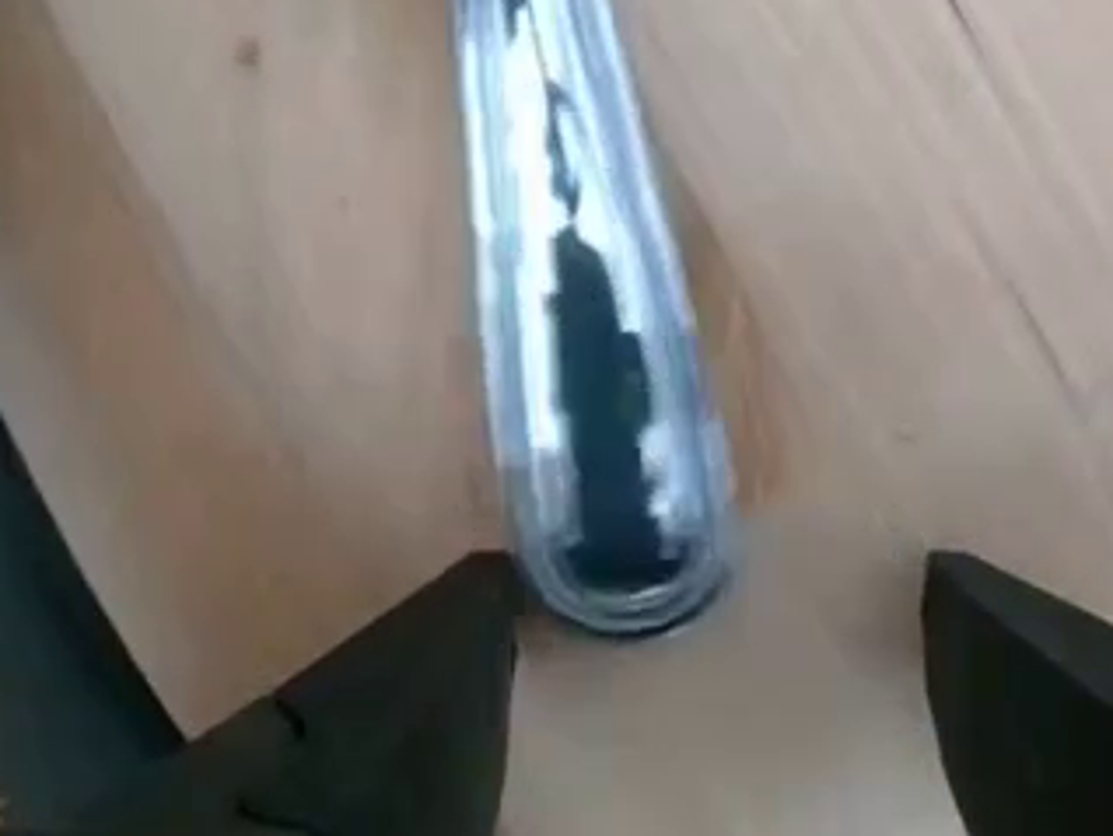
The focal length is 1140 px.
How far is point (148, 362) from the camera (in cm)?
10.8
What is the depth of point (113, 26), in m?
0.10
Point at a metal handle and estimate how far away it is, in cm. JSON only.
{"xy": [600, 411], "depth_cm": 10.4}
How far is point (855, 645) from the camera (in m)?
0.11
